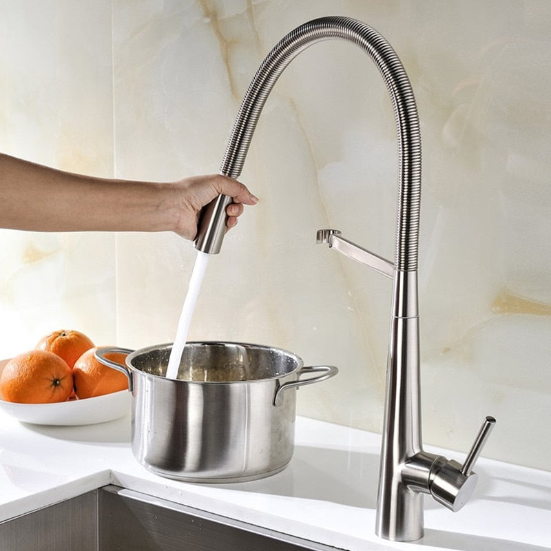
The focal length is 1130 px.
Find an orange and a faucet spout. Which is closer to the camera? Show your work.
Orange: at (66, 344), depth: about 153.8 cm
Faucet spout: at (401, 347), depth: about 112.8 cm
Comparison: 112.8 < 153.8
Answer: faucet spout
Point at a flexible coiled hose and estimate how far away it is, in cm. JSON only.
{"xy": [398, 103], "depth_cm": 112.1}
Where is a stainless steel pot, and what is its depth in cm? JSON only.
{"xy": [213, 410], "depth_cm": 124.3}
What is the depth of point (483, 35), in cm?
132.9
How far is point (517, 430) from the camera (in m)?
1.346
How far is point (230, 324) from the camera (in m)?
1.595
